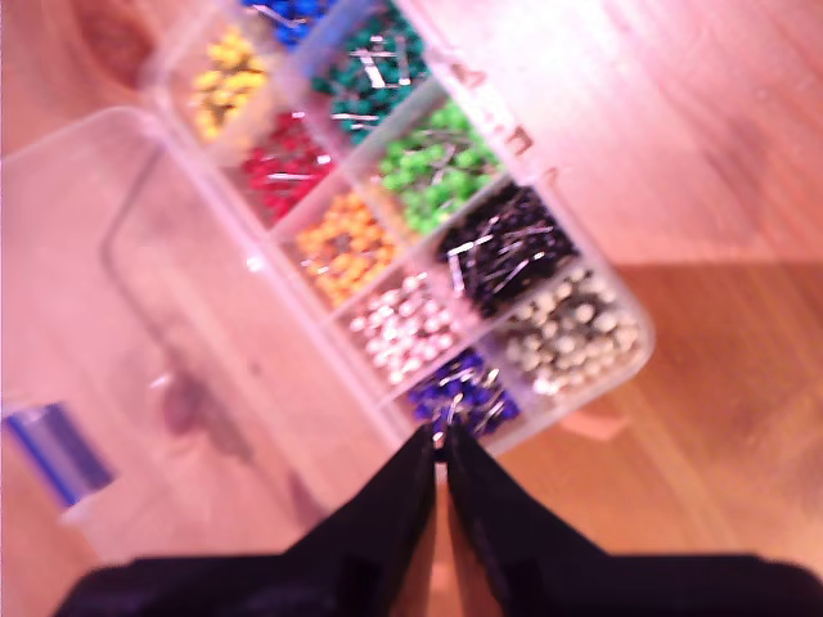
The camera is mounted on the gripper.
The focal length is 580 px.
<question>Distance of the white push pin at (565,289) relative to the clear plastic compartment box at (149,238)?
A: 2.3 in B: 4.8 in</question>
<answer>B</answer>
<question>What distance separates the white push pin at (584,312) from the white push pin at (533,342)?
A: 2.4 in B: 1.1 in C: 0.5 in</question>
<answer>C</answer>
